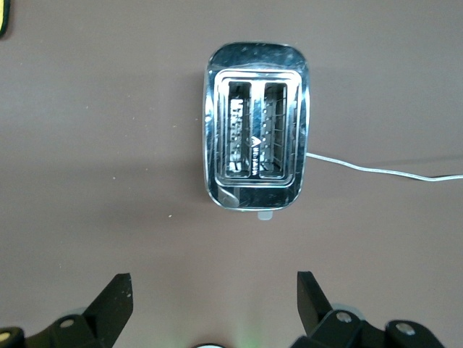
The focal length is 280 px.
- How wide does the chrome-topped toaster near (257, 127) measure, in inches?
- 6 inches
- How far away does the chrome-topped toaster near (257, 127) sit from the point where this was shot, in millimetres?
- 409 millimetres
